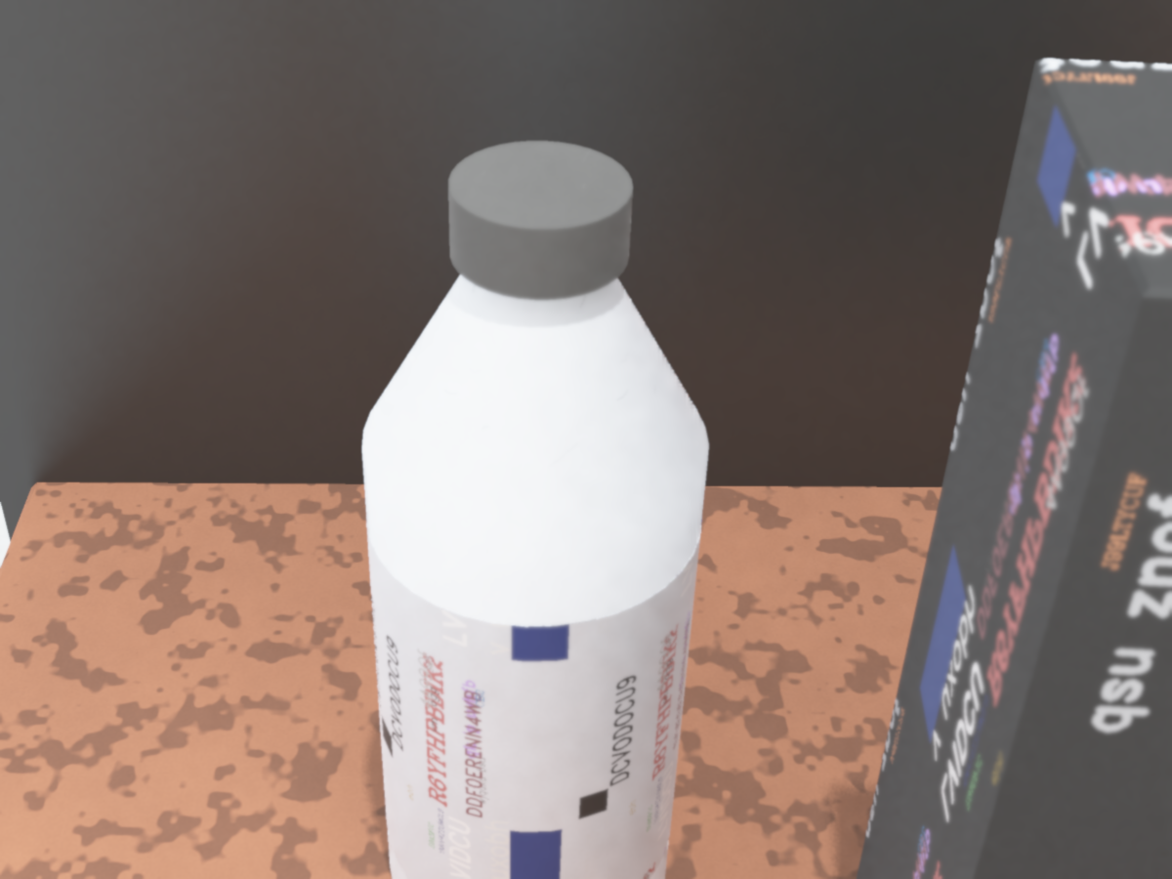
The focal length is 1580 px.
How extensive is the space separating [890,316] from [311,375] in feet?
0.530

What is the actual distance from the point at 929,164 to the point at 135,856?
257 mm

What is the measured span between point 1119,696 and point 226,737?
0.793ft

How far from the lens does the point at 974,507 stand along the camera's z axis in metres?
0.242

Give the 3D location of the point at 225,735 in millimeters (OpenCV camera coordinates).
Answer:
(-88, 73, 386)

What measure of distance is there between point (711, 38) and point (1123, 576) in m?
0.224

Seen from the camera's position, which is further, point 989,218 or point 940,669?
point 989,218

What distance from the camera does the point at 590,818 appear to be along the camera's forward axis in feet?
1.016

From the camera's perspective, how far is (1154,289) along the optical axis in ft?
0.559

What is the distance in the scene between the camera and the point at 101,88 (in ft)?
1.270

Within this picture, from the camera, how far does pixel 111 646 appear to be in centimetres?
40.9

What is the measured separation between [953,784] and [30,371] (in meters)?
0.294

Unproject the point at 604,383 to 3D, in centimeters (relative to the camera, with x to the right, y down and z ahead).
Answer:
(0.3, -0.9, 26.3)

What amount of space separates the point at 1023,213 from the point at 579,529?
0.089 m

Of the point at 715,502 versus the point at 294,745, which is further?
the point at 715,502

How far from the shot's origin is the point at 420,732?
0.302m

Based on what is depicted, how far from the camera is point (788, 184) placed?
1.343 ft

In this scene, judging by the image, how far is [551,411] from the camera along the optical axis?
261 mm

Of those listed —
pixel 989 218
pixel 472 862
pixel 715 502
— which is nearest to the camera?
pixel 472 862

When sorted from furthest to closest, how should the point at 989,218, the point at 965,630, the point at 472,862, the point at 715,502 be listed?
the point at 715,502 > the point at 989,218 > the point at 472,862 > the point at 965,630

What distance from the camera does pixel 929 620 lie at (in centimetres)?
27.0

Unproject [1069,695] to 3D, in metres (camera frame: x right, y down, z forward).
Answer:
(0.064, 0.034, 0.208)

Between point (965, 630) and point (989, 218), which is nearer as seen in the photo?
point (965, 630)
